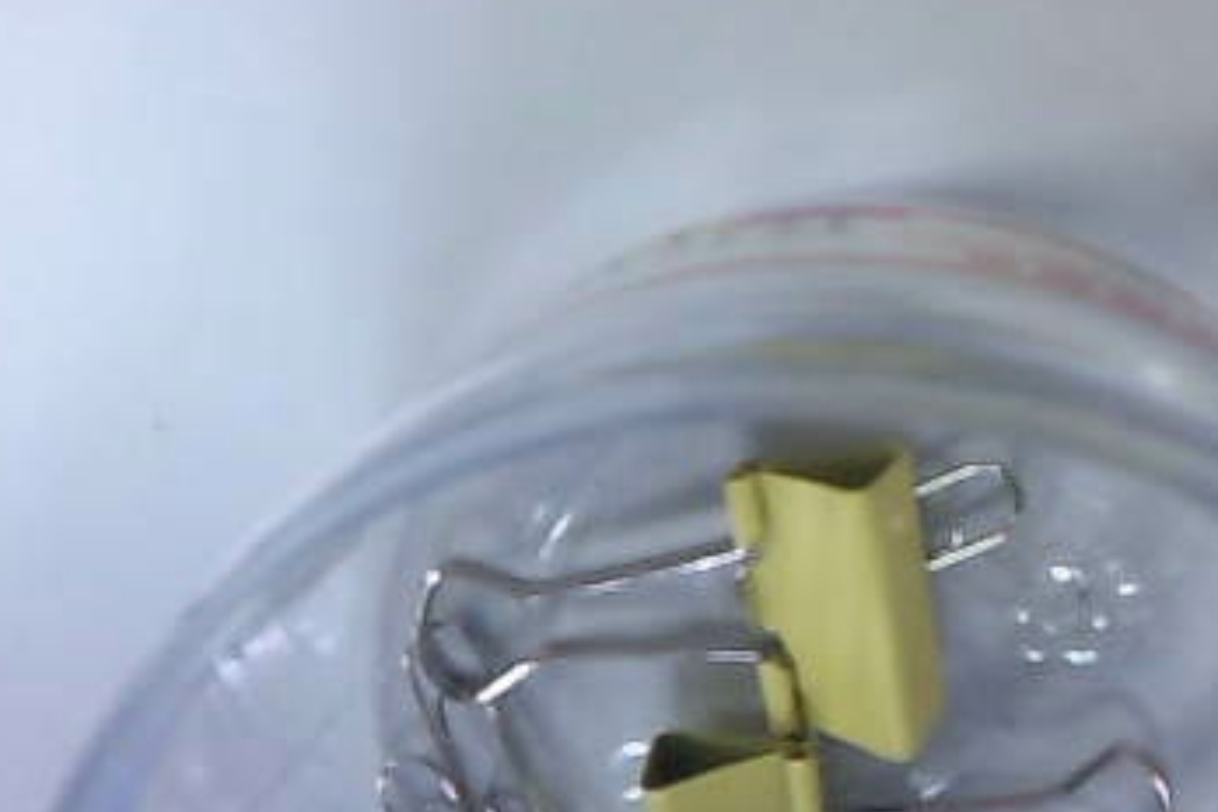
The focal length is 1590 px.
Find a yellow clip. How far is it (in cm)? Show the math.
Location: (831, 533)
Endpoints: (819, 469), (853, 740)
Span in the image = √((853 - 819)² + (740 - 469)²) = 273 px
Physical span ≈ 2.5 cm
Distance = focal length × physical span / span in the image = 1590 × 2.5 / 273 = 14.6 cm
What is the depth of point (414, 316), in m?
0.15
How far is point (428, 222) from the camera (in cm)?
14.8
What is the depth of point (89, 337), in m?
0.15
